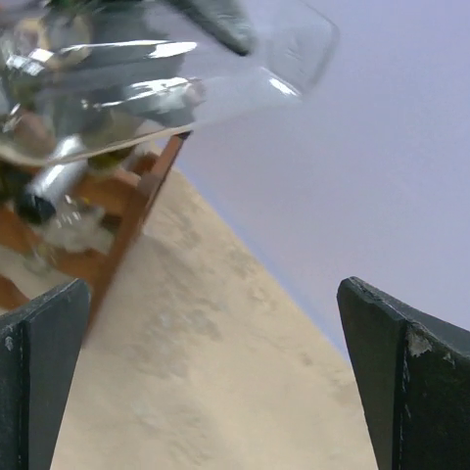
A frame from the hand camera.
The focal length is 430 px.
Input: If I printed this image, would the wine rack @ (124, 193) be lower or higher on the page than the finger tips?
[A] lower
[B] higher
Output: B
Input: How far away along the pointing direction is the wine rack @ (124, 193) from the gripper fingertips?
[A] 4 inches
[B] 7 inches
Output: B
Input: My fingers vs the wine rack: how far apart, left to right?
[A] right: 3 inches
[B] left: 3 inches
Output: B
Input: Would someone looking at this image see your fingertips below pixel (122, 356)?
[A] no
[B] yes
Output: A
